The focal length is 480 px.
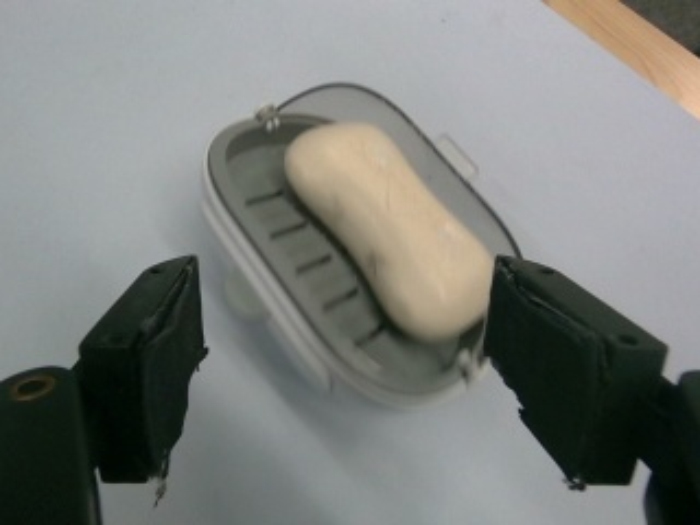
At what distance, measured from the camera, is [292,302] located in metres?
0.17

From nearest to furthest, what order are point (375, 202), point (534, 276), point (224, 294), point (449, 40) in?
1. point (534, 276)
2. point (375, 202)
3. point (224, 294)
4. point (449, 40)

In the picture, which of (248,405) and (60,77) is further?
(60,77)

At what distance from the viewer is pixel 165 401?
73mm

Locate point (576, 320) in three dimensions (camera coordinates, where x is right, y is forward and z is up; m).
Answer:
(0.035, 0.078, -0.009)

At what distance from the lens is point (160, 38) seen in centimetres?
25.3

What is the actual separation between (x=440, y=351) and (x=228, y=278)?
0.311 feet

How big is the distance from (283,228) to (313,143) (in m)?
0.04

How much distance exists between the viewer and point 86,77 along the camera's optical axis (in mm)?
240

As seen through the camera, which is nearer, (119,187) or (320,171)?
(320,171)

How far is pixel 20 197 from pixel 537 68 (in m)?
0.28

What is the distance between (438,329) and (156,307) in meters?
0.12

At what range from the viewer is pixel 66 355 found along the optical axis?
0.636 feet

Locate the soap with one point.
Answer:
(388,243)

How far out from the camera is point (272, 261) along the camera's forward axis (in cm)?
17.1

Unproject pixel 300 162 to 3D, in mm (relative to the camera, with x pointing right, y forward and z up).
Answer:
(-20, 185, 39)

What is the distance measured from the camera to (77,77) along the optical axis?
240 millimetres

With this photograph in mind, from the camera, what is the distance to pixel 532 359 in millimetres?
87
